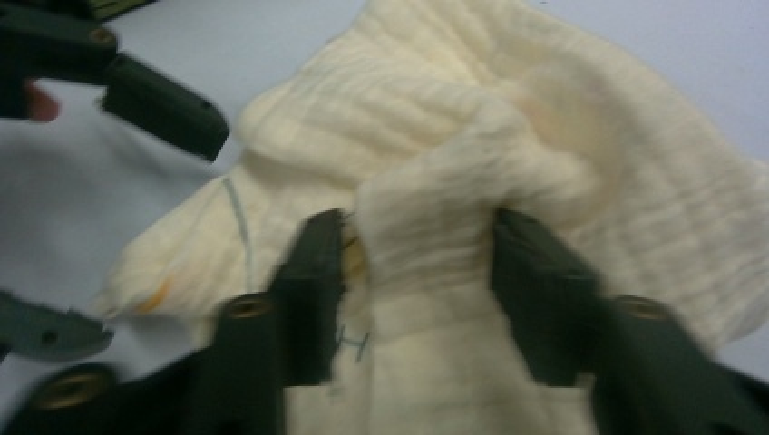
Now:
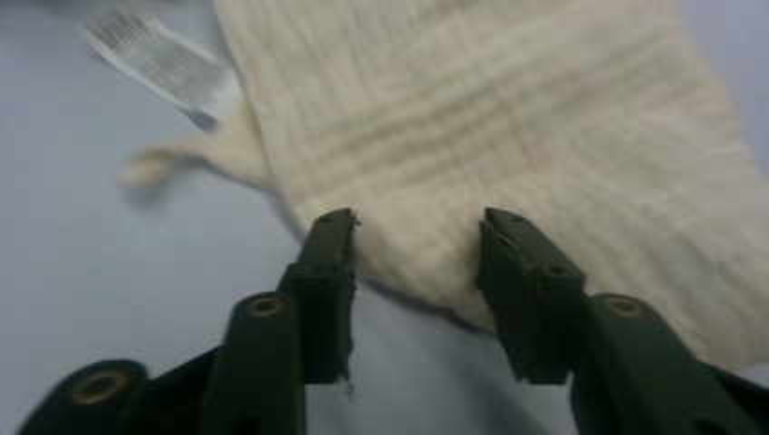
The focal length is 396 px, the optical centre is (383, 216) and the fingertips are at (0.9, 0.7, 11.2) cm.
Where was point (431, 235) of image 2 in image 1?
out of view
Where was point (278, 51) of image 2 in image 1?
[335, 382]
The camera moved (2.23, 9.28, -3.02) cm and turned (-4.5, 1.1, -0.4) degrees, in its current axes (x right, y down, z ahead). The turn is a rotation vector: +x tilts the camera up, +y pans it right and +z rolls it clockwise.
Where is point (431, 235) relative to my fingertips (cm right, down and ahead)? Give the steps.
In image 1: out of view, so can't triangulate
Estimated depth ≈ 10.7 cm
Right of the camera = (x − centre x) × depth ÷ focal length = (431 − 383) × 10.7 ÷ 396 = 1.3 cm
Down from the camera = (y − centre y) × depth ÷ focal length = (235 − 216) × 10.7 ÷ 396 = 0.5 cm
Offset = (right, down, depth) − fingertips = (1.3, 0.5, 10.7) − (0.9, 0.7, 11.2) = (0.4, -0.2, -0.5) cm
Between the fingers? yes
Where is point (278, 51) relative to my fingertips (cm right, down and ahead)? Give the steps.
In image 1: (335, 382)
Lens distortion: small
Without the rotation = (335, 382) rotated by (4.5, -1.1, 0.4) degrees = (328, 347)
Disparity in y = 347 − 51 = 296 px
Pixels from centre = 347 − 216 = 131 px
Depth = (focal length × move down − pixels from centre × move ahead) ÷ disparity = (396 × 9.28 − 131 × (-3.02)) ÷ 296 = (3674.88 − (-395.62)) ÷ 296 = 4070.5 ÷ 296 = 13.8 cm
Right of the camera = (x − centre x) × depth ÷ focal length = (278 − 383) × 13.8 ÷ 396 = -3.7 cm
Down from the camera = (y − centre y) × depth ÷ focal length = (51 − 216) × 13.8 ÷ 396 = -5.8 cm
Offset = (right, down, depth) − fingertips = (-3.7, -5.8, 13.8) − (0.9, 0.7, 11.2) = (-4.6, -6.5, 2.6) cm
Between the fingers? no
